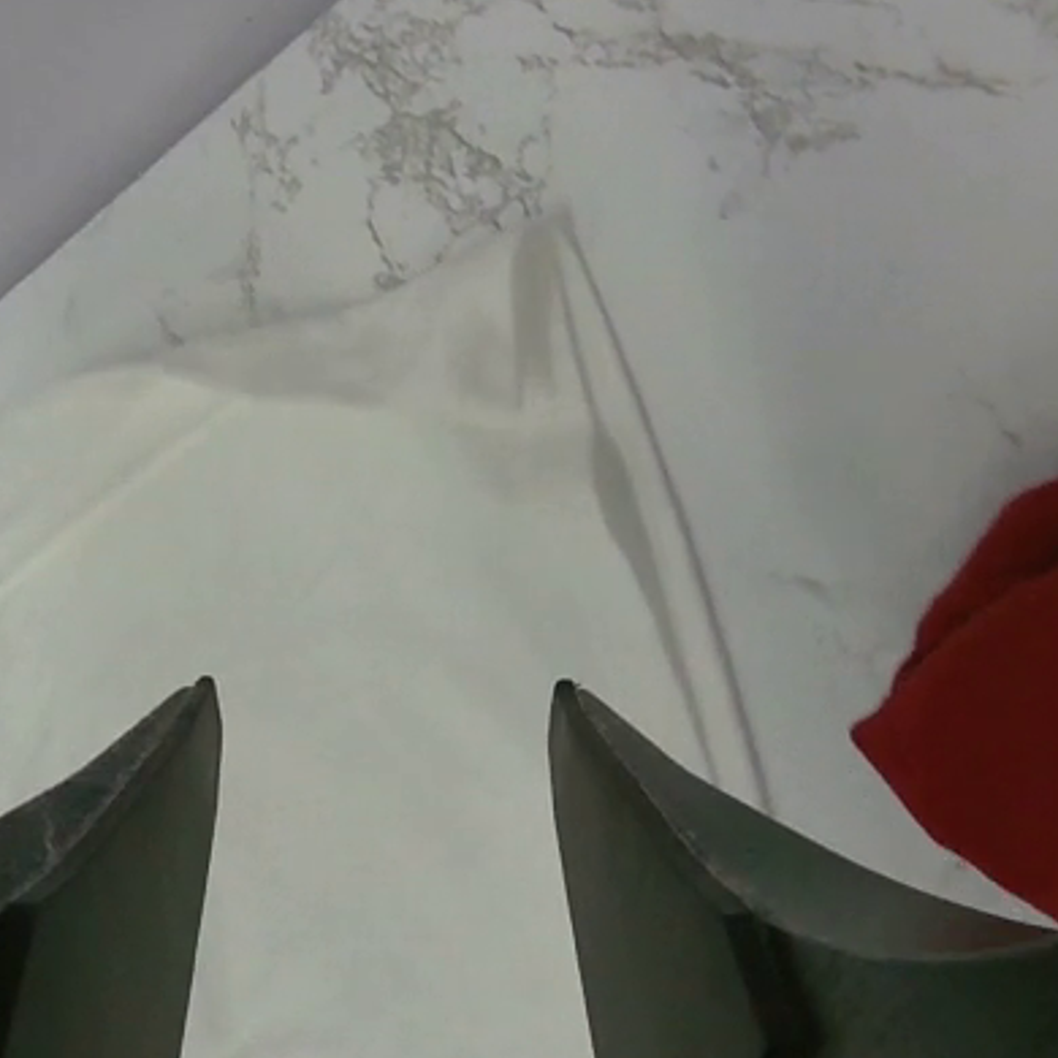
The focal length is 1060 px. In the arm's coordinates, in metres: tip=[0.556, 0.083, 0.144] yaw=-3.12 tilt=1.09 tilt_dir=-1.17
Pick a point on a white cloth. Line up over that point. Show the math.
White cloth: at (386, 514)
Spot straight below the gripper: (695, 700)
Gap right in the image ≈ -0.088 m
Gap up in the image ≈ 0.053 m
Image right, in the arm's axes = (cos(yaw), sin(yaw)) = (cos(-3.12), sin(-3.12)) = (-1.000, -0.022)
Image up, in the arm's axes = (-sin(yaw), cos(yaw)) = (0.022, -1.000)
Move = gap right · image right + gap up · image up = -0.088 · (-1.000, -0.022) + 0.053 · (0.022, -1.000) = (0.089, -0.051) m
New position = tip + move = (0.556, 0.083) + (0.089, -0.051) = (0.645, 0.032) m
Length of the move = √(0.089² + (-0.051)²) = 0.103 m
Lined up before moving (within 0.02 m)? 0.103 ≥ 0.02, so no
